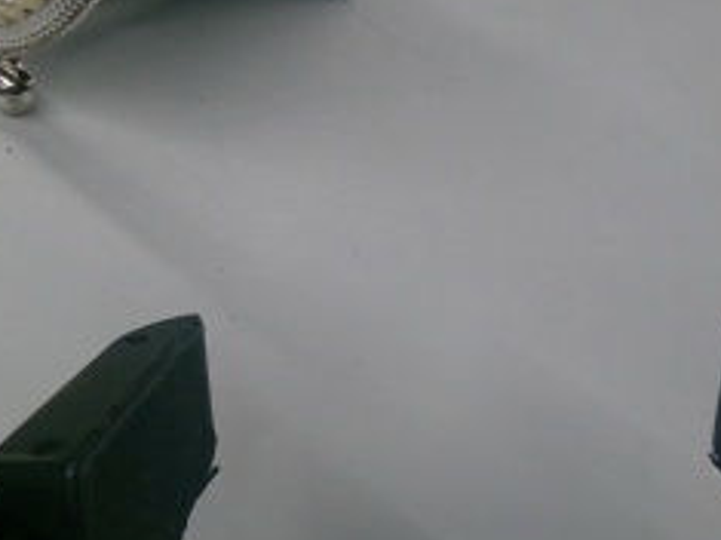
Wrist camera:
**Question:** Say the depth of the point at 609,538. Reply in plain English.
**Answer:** It's roughly 134 millimeters from the lens.

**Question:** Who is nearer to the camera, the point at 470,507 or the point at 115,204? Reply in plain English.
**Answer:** The point at 470,507 is closer to the camera.

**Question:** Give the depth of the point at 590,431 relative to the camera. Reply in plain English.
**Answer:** Roughly 150 millimeters from the viewpoint.

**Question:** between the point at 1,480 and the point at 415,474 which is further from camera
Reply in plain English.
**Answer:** That's the point at 415,474.

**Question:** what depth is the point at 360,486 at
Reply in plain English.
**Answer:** Looks like 132 millimeters.

